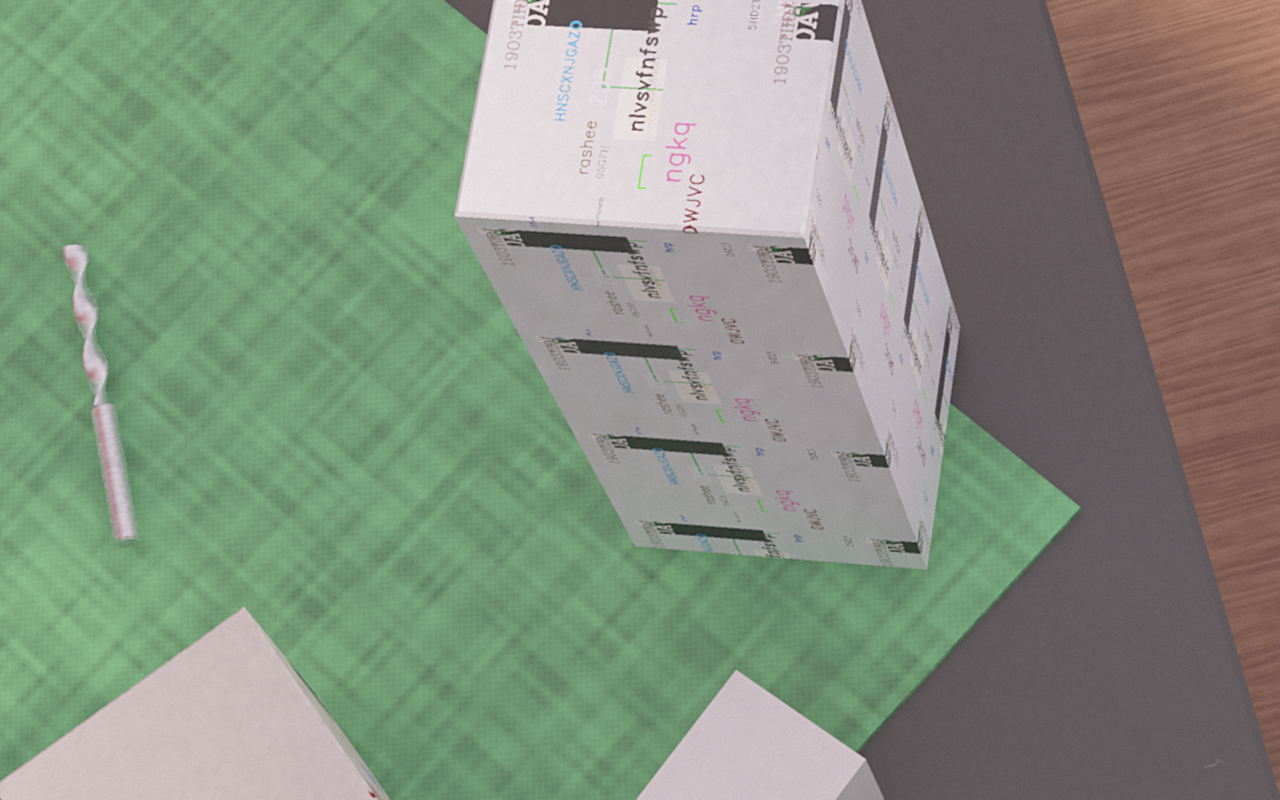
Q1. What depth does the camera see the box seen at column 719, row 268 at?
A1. 85.1 centimetres

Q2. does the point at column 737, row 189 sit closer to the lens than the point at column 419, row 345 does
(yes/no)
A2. Yes

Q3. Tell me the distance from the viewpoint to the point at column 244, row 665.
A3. 95.4 centimetres

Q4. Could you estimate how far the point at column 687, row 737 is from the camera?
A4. 96.1 centimetres

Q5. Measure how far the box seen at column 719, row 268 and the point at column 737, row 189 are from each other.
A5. 2.2 centimetres

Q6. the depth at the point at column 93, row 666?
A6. 103.7 centimetres

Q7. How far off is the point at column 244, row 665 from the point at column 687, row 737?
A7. 10.2 centimetres

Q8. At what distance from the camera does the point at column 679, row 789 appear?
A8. 95.6 centimetres

